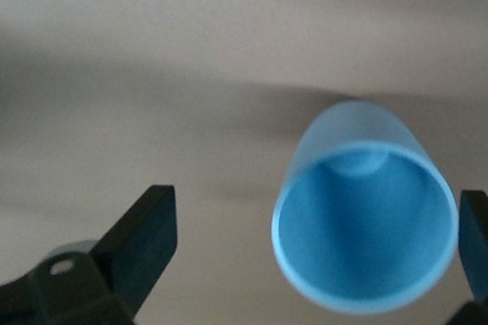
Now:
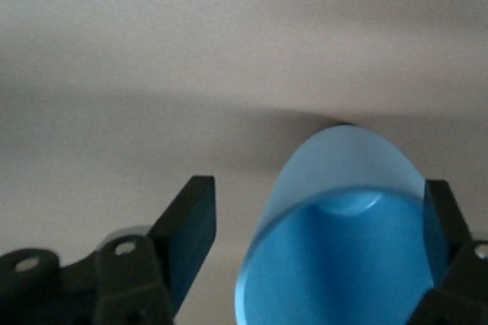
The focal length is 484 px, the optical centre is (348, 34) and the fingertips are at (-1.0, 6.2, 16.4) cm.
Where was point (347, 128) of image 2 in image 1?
[356, 103]
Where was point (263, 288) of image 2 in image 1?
[291, 231]
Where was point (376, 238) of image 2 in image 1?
[383, 191]
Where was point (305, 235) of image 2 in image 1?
[321, 190]
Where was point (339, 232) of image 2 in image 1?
[350, 186]
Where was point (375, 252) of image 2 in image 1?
[382, 202]
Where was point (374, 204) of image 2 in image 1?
[380, 164]
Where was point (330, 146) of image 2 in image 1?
[341, 118]
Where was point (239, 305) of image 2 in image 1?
[276, 245]
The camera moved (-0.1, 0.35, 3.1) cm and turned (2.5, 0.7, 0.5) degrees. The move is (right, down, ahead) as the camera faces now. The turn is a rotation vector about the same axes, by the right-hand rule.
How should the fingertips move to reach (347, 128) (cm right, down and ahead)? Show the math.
Match in image 1: (356, 103)
Lens distortion: small
Corrected for the turn = (356, 103) rotated by (-2.5, -0.7, -0.5) degrees = (351, 125)
Shift in x = 351 - 347 = 4 px, too small to triangulate
Depth by eye ~ 24.5 cm
Right of the camera = (x - centre x) * depth / focal length = (347 - 348) * 24.5 / 484 = -0.1 cm
Down from the camera = (y - centre y) * depth / focal length = (128 - 34) * 24.5 / 484 = 4.8 cm
Offset = (right, down, depth) - fingertips = (-0.1, 4.8, 24.5) - (-1.0, 6.2, 16.4) = (0.9, -1.4, 8.1) cm
If I closed now, would that point be between the fingertips? no
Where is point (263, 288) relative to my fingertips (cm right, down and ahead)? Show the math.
Match in image 1: (291, 231)
Lens distortion: small
Corrected for the turn = (291, 231) rotated by (-2.5, -0.7, -0.5) degrees = (286, 257)
Shift in y = 257 - 288 = -31 px
Pixels from centre = 257 - 34 = 223 px
Depth = (focal length * move down - pixels from centre * move ahead) / shift = (484 * 0.35 - 223 * 3.1) / (-31) = (169.4 - 691.3) / (-31) = -521.9 / (-31) = 16.8 cm
Right of the camera = (x - centre x) * depth / focal length = (263 - 348) * 16.8 / 484 = -3.0 cm
Down from the camera = (y - centre y) * depth / focal length = (288 - 34) * 16.8 / 484 = 8.8 cm
Offset = (right, down, depth) - fingertips = (-3.0, 8.8, 16.8) - (-1.0, 6.2, 16.4) = (-2.0, 2.6, 0.4) cm
If I closed now, would that point be between the fingertips? no
